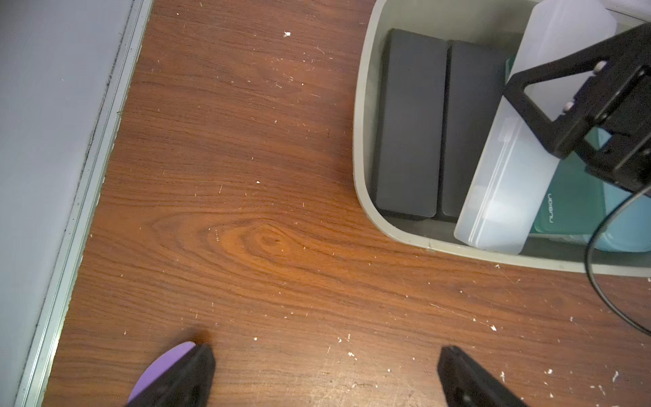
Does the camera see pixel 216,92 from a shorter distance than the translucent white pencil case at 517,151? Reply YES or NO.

NO

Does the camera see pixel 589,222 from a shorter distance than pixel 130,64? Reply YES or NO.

YES

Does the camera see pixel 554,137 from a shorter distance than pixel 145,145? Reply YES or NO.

YES

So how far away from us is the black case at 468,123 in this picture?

25.7 cm

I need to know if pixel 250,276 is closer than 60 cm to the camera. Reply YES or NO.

YES

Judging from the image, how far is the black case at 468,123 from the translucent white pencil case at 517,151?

8.1 cm

